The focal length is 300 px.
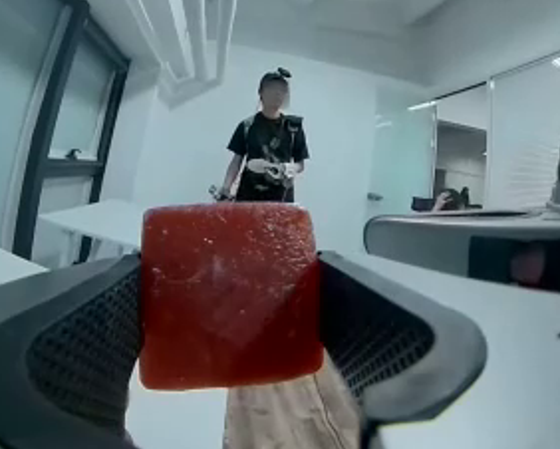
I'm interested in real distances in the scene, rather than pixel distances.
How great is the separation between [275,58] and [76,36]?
239.1cm

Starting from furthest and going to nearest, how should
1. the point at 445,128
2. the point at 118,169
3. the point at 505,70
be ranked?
the point at 445,128 > the point at 505,70 > the point at 118,169

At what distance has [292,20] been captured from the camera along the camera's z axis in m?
2.94

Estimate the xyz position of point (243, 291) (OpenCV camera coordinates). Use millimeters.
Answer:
(-13, 25, 117)

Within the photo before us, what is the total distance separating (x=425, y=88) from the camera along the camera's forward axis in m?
3.49

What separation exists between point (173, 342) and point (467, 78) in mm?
3860

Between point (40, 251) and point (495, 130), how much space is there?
3.94m

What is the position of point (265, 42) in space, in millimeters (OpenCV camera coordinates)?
(-119, -2001, 2919)

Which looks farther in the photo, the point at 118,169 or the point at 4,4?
the point at 118,169

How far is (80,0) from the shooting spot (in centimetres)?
94.6

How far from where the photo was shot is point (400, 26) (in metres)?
3.28

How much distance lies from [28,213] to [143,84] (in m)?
1.28

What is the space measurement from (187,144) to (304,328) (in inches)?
121.91

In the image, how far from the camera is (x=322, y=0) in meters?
2.97

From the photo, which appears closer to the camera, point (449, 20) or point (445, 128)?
point (449, 20)

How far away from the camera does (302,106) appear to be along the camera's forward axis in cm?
314.4

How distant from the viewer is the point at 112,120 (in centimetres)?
187.1

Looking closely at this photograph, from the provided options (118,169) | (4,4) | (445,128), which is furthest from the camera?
(445,128)

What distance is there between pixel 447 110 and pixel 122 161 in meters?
3.80

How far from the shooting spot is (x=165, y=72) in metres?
2.22

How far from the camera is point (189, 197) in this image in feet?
9.99

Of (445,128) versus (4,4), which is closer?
(4,4)

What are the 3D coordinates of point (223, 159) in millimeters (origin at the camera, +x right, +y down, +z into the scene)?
(-586, -656, 3053)
